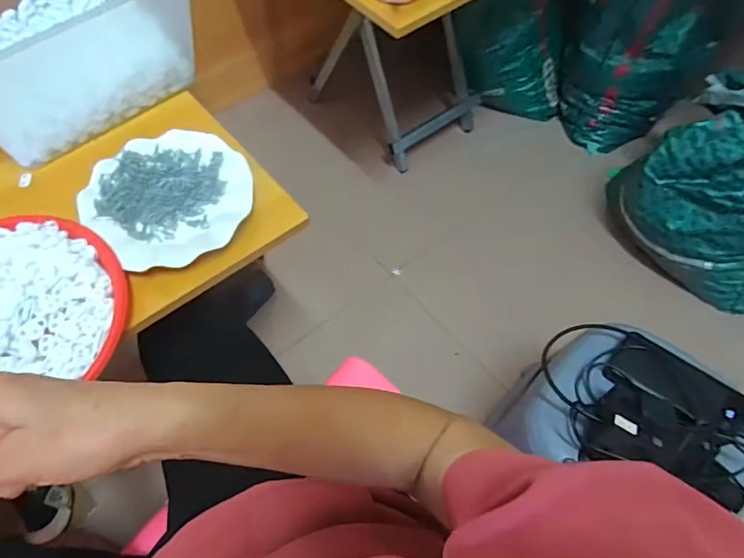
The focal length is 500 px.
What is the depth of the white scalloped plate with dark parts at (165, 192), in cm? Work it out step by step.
Edge pixels: (76, 202), (254, 202)
True size ≈ 19.5 cm
Size in pixels = 254 − 76 = 178 px
Depth = focal length × true size / size in pixels = 500 × 19.5 / 178 = 54.8 cm
